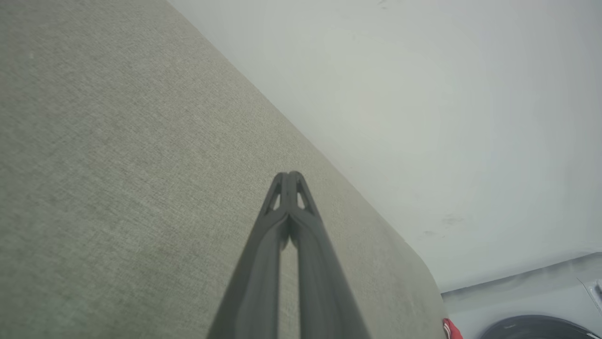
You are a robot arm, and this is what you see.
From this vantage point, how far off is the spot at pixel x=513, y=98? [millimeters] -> 550 millimeters
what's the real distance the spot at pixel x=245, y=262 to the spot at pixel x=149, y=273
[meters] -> 0.120 meters
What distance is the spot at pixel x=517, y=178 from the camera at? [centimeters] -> 68.6 centimeters
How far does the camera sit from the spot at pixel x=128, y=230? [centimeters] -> 14.4 centimeters
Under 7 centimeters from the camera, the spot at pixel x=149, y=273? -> no
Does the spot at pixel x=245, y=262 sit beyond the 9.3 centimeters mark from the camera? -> no
